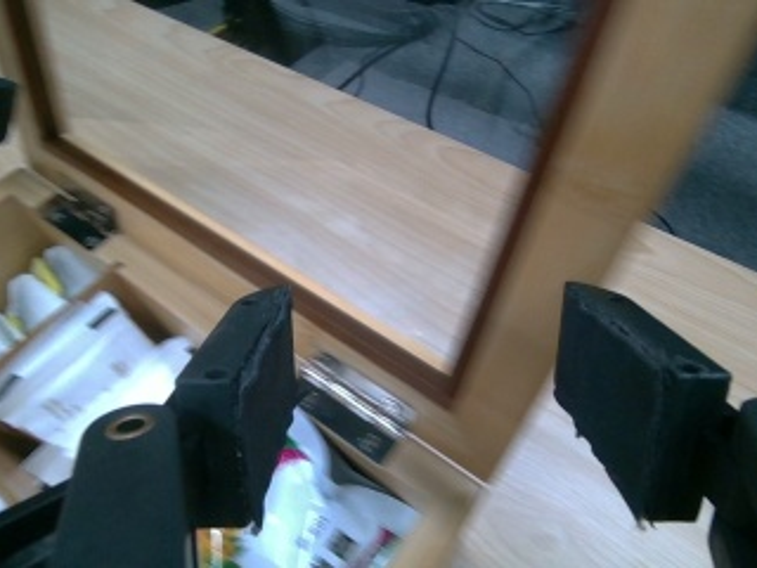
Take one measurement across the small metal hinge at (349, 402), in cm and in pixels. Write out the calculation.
Physical size ≈ 1.9 cm
Edge pixels: (332, 429), (366, 378)
Size in pixels = √((366 − 332)² + (429 − 378)²) = 61 px
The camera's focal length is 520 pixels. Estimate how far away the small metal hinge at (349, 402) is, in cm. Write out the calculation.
Depth = focal length × physical size / size in pixels = 520 × 1.9 / 61 = 16.2 cm
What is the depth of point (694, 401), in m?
0.07
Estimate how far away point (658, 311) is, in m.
0.26
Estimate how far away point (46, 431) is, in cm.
17.3
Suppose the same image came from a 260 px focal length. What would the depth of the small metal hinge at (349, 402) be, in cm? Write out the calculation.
Depth = focal length × physical size / size in pixels = 260 × 1.9 / 61 = 8.1 cm
